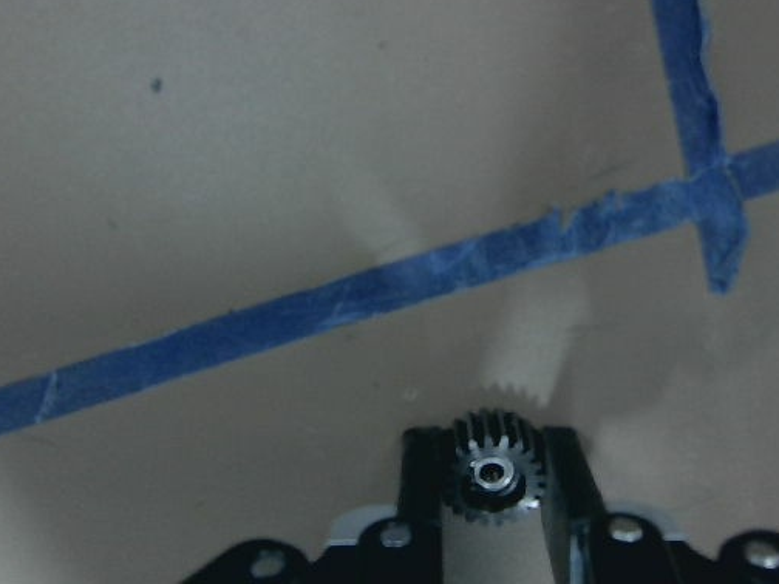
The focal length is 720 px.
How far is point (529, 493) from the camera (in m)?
0.151
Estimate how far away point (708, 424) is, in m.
0.156
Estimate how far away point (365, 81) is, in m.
0.131
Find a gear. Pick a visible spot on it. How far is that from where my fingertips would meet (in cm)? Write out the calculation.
Where the fingertips would meet: pixel (489, 472), depth ≈ 16.0 cm
Gear: pixel (496, 484), depth ≈ 15.2 cm
Forward = object depth - fingertip depth = 15.2 - 16.0 = -0.8 cm
Right of the fingertips ≈ 0.1 cm
Down from the fingertips ≈ -0.1 cm
Total distance = sqrt(forward^2 + right^2 + down^2) = sqrt((-0.8)^2 + 0.1^2 + (-0.1)^2) = 0.8 cm
